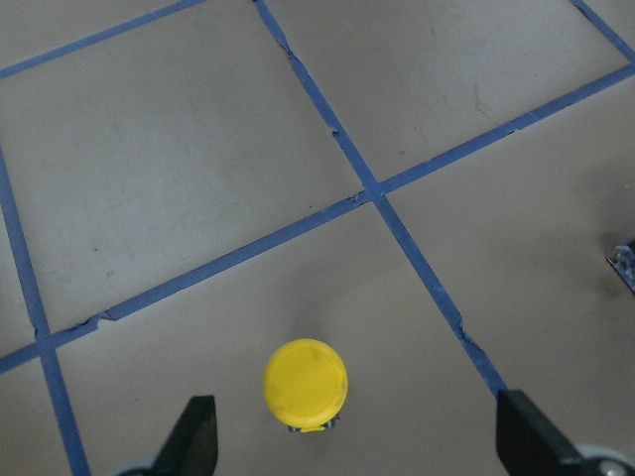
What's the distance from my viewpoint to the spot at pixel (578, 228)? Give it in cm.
31.4 centimeters
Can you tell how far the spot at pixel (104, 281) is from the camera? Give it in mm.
313 millimeters
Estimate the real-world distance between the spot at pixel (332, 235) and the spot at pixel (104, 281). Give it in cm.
15.8 centimeters
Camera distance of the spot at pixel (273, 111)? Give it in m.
0.360 meters
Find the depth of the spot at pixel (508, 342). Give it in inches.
11.3 inches
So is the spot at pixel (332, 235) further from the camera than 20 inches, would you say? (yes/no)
no
